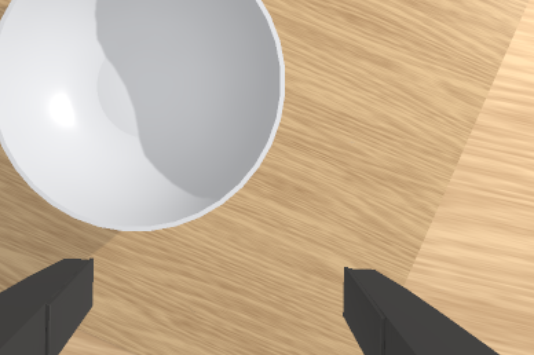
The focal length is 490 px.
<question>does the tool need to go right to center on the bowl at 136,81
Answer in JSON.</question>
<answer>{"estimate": false}</answer>
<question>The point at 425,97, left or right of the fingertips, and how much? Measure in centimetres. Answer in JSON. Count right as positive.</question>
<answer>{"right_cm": 14.9}</answer>
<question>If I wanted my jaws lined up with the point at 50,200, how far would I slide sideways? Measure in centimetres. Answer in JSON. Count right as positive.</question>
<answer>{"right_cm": -11.0}</answer>
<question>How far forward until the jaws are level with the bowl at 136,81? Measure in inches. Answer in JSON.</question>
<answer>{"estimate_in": 7.9}</answer>
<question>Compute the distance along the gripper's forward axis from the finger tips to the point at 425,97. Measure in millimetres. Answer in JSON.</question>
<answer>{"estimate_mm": 208}</answer>
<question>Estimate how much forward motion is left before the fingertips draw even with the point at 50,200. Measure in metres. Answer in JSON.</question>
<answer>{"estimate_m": 0.143}</answer>
